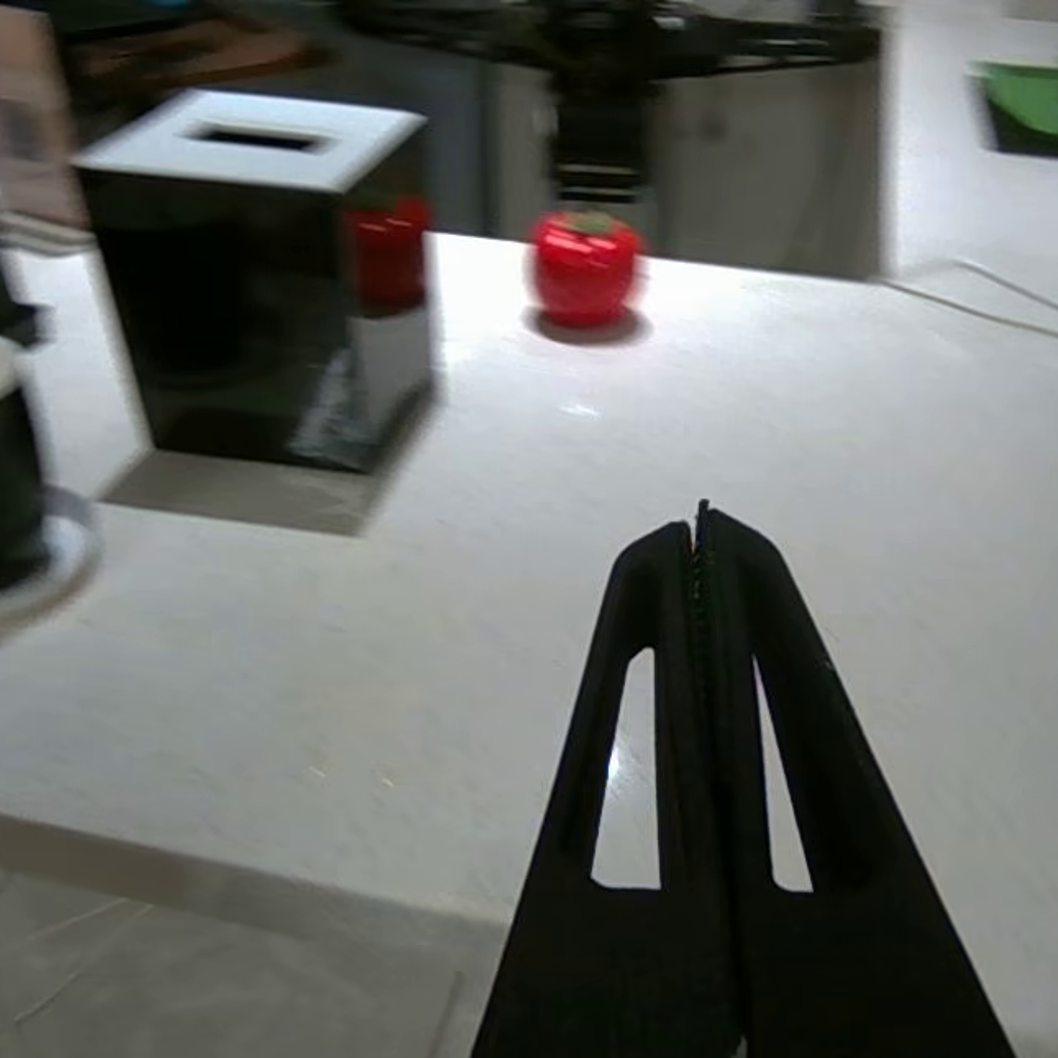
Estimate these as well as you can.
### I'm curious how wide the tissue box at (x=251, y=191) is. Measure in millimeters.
155

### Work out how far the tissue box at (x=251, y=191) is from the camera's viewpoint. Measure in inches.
18.6

